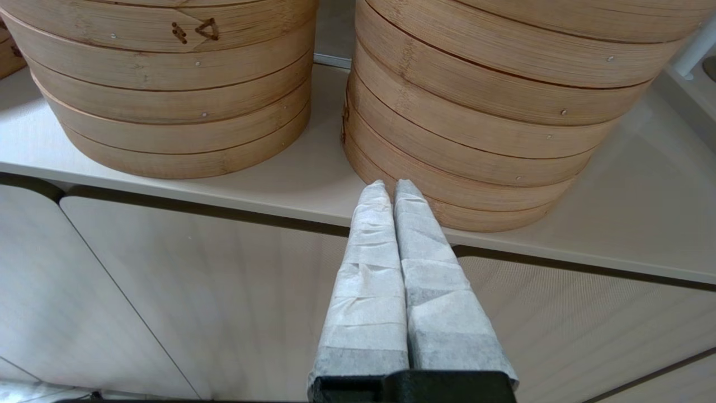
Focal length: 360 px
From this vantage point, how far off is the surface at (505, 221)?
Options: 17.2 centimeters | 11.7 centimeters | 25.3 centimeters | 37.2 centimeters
37.2 centimeters
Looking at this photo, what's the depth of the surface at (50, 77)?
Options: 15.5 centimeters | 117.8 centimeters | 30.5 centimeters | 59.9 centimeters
30.5 centimeters
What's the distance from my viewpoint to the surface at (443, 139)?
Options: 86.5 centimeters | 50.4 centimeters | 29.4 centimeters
29.4 centimeters
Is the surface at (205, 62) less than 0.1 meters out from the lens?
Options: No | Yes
No
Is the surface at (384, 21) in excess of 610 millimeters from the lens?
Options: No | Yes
No
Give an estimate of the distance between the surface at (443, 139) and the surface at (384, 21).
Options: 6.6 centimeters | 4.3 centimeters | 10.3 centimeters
10.3 centimeters
